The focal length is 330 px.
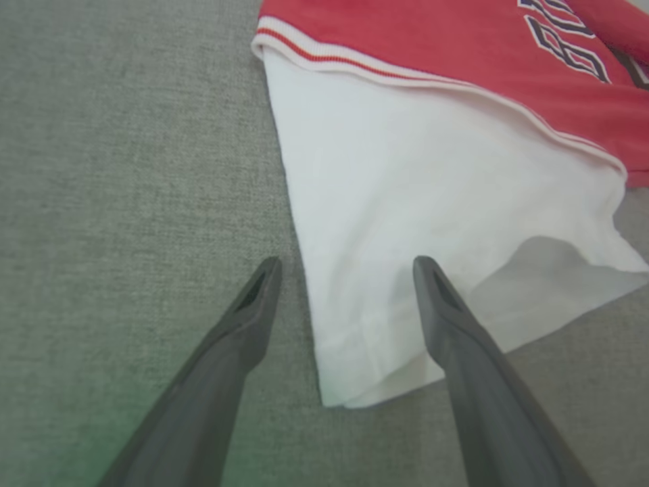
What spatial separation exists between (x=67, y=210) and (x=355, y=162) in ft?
0.30

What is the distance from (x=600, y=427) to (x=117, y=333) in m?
0.16

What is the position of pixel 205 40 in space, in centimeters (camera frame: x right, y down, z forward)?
(-4.6, -7.9, 13.2)

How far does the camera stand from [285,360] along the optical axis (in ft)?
0.31

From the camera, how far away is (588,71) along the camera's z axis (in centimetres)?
18.1

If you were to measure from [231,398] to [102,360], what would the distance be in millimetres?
39

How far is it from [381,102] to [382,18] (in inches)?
1.97

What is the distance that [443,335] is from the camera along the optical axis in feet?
0.25

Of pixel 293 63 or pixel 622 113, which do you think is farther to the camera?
pixel 622 113

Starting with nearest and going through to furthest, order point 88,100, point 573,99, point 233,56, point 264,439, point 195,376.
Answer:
1. point 195,376
2. point 264,439
3. point 88,100
4. point 233,56
5. point 573,99

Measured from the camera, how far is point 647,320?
0.413ft

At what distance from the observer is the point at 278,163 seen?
116 mm

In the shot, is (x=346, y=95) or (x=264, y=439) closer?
(x=264, y=439)

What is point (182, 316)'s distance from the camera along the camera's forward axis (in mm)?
93

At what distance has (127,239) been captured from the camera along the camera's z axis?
0.315ft

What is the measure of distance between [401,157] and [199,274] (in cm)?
8.3

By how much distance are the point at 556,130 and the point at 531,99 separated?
0.02 m

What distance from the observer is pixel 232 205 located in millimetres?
106

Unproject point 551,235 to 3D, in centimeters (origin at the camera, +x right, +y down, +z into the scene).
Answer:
(8.4, -0.3, 11.5)

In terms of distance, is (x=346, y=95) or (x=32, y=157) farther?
(x=346, y=95)

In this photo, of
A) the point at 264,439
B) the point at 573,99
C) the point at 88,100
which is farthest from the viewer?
the point at 573,99

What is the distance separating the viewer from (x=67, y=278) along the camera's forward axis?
9.0 cm

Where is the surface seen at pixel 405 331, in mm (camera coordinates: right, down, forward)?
(26, 28, 102)
